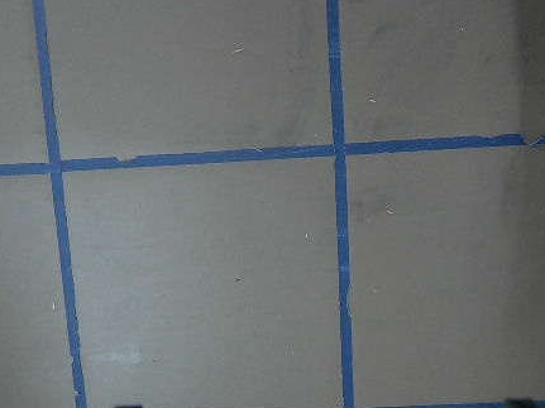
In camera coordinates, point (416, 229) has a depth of 19.7 inches.
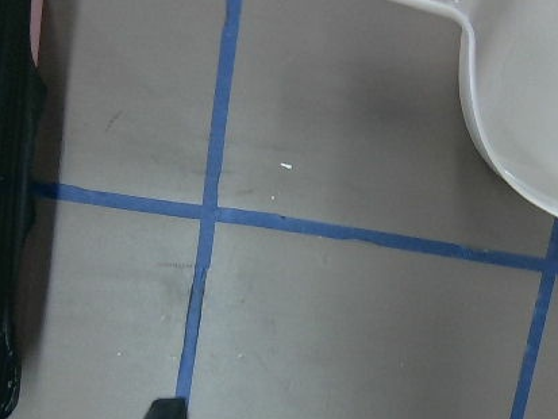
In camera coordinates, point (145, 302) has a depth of 17.3 inches.
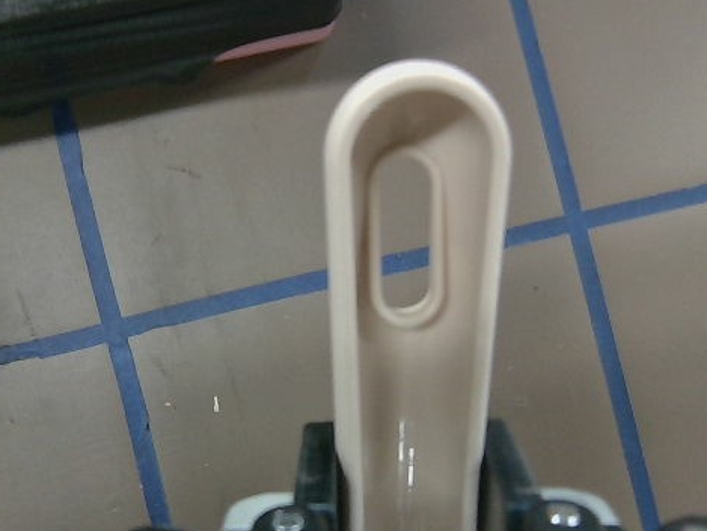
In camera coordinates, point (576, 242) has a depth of 14.2 inches.
